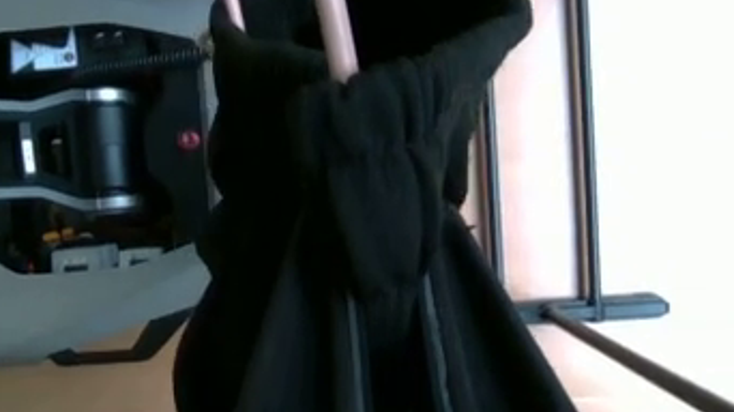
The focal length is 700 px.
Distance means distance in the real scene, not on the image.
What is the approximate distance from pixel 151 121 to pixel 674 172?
863mm

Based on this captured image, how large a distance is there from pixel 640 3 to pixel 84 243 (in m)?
0.975

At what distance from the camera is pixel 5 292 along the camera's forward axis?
0.879 meters

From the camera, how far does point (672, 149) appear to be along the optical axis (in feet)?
3.967

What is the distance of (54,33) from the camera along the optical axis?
0.924 m

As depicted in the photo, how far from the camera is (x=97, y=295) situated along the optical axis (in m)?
0.882

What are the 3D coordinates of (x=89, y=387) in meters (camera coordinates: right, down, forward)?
(-0.461, 0.301, 1.106)

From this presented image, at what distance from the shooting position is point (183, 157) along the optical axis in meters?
0.908

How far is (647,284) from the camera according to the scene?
121.6cm

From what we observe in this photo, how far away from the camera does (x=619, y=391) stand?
1.223 meters

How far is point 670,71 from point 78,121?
0.950 metres

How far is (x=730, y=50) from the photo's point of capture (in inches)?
47.42

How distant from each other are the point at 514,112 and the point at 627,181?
22.7 centimetres

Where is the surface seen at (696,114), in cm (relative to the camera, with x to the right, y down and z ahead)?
(55.4, -15.2, 120.8)

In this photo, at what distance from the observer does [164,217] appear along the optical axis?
973mm

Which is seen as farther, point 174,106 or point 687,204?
point 687,204

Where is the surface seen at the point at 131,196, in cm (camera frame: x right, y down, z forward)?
(-32.7, -1.3, 94.7)

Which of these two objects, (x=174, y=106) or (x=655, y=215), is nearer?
(x=174, y=106)

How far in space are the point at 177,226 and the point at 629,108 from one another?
779 millimetres

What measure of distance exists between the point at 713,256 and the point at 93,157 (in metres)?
1.020
